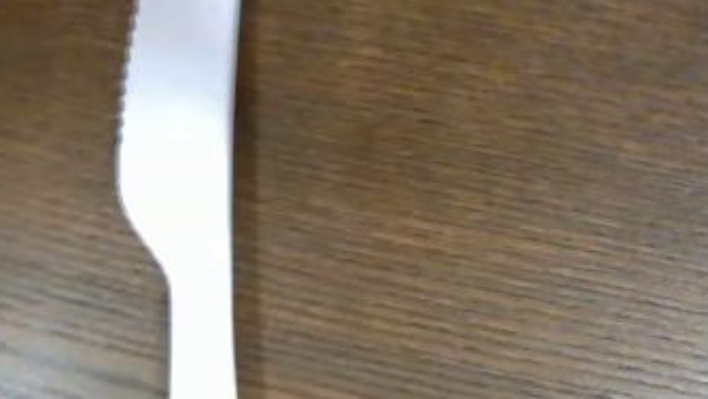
[request] Can you estimate how far the surface at (253, 243) is from the surface at (189, 198)? Report lengths in meters.
[reply] 0.015 metres
[request] please estimate depth for the surface at (162, 28)
Report lengths in meters.
[reply] 0.129 metres
[request] How far from the camera would you say the surface at (329, 300) is? Report lengths in meters.
[reply] 0.137 metres
[request] What is the distance between the camera and the surface at (253, 243)? Report lengths in meters.
[reply] 0.136 metres
[request] What's the range from the camera to the surface at (329, 353)? Report lengths in meters.
[reply] 0.140 metres
